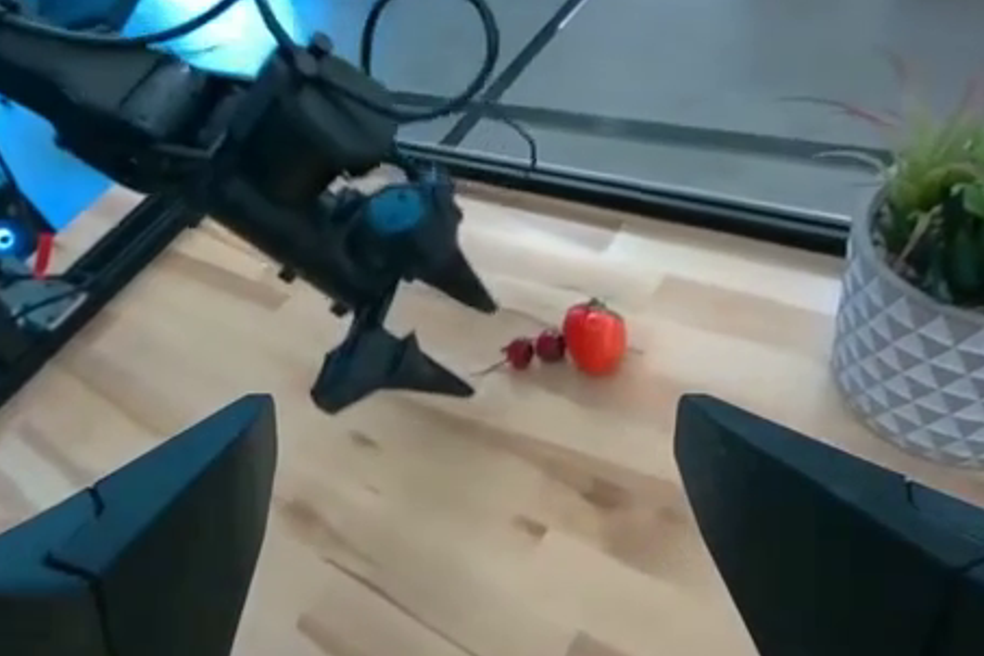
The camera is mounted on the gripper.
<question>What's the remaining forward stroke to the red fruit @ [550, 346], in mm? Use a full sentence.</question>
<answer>To be level with the red fruit @ [550, 346], the gripper must still advance 373 millimetres.</answer>
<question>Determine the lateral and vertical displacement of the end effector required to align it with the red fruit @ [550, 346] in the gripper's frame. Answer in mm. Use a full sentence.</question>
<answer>Aligning the claw with the red fruit @ [550, 346] in the tool frame takes 77 millimetres right and 155 millimetres down.</answer>
